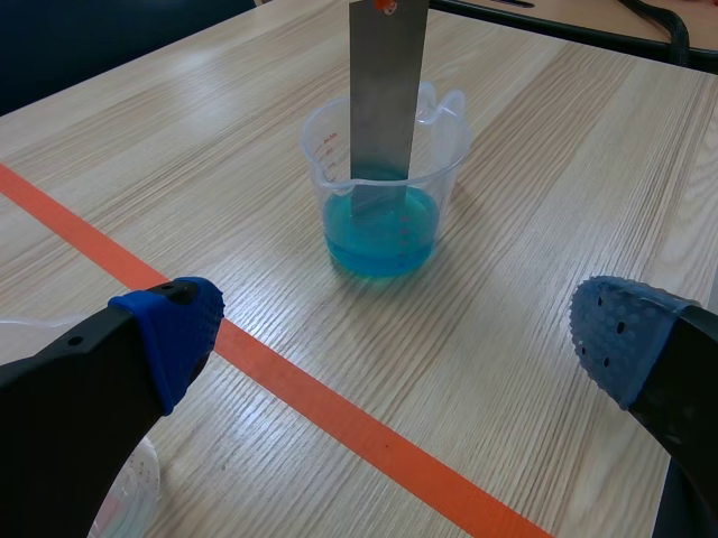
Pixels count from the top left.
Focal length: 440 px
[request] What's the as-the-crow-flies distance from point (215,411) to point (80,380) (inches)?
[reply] about 6.7 inches
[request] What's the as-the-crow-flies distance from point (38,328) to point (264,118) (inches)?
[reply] about 9.9 inches
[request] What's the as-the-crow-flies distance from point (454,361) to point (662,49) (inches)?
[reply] about 19.3 inches
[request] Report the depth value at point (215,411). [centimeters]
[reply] about 22.7 centimeters
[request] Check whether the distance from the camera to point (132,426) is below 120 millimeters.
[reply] yes
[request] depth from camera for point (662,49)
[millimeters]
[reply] about 495 millimeters
